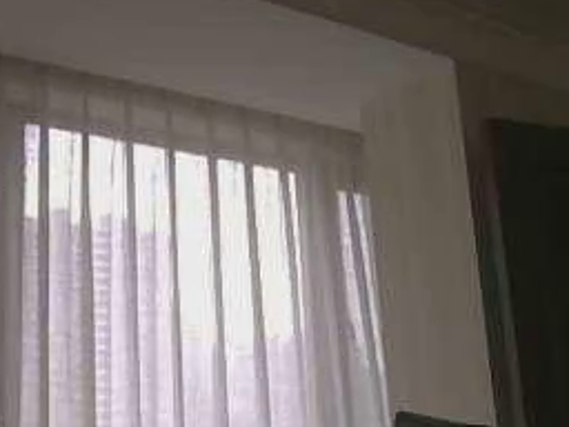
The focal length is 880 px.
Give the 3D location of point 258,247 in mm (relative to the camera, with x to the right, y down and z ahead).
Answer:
(-102, 125, 3254)

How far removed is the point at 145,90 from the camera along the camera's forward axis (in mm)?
3108

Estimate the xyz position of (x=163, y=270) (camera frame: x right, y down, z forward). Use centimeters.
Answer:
(-41.7, 19.2, 297.0)

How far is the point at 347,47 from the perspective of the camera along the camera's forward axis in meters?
2.619

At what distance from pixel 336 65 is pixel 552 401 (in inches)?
44.90

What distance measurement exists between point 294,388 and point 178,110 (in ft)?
3.578

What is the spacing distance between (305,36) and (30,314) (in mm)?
1172

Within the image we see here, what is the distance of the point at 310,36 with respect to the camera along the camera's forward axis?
2536 millimetres

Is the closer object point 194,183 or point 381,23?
point 381,23

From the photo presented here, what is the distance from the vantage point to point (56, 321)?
8.779 ft

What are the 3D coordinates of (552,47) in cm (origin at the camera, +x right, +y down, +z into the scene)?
(87.6, -55.2, 308.8)

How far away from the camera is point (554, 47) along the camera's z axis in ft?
10.161

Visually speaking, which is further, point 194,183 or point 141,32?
point 194,183

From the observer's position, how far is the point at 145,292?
2.907 m

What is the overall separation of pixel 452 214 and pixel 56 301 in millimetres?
1232

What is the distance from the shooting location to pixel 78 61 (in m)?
2.643

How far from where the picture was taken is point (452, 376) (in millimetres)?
2632

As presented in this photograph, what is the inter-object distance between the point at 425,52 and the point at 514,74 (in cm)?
39.5

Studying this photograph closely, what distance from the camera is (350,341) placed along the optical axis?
3.443 metres

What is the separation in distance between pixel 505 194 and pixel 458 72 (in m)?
0.432
